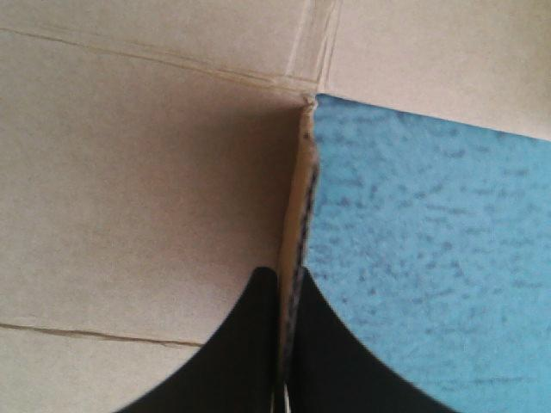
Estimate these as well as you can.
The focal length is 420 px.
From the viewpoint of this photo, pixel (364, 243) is 17 cm away.
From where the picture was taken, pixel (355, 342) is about 8 cm away.
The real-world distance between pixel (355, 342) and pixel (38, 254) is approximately 12 cm.
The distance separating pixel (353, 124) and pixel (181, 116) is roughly 6 cm.
